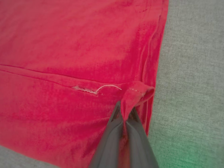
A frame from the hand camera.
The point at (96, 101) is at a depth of 4 inches.
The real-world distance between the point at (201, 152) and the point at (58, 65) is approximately 5 inches.
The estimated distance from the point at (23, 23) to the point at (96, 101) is 6 inches.
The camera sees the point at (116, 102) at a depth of 4 inches.
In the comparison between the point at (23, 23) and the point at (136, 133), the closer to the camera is the point at (136, 133).
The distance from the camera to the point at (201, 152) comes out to 3 inches.
